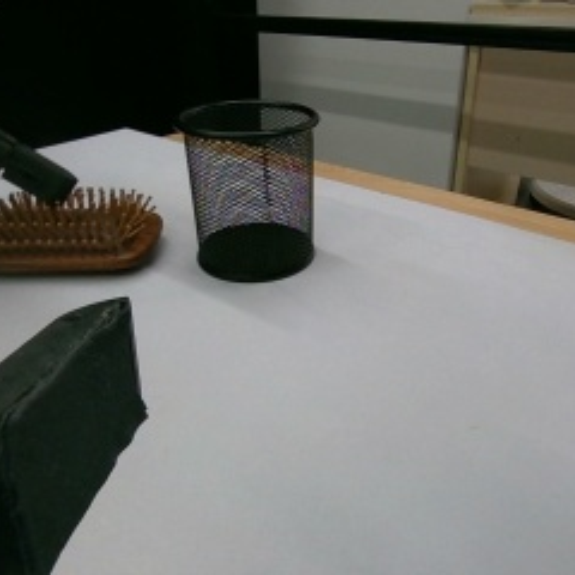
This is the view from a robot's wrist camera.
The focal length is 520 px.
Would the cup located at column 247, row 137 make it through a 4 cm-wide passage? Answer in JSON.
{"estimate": false}
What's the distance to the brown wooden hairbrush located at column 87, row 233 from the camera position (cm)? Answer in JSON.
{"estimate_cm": 35.2}
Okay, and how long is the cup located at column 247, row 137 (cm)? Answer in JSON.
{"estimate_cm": 12.5}
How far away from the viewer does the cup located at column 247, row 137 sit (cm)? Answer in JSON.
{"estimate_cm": 28.9}
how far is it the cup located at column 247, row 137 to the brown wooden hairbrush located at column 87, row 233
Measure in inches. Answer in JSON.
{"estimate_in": 5.6}
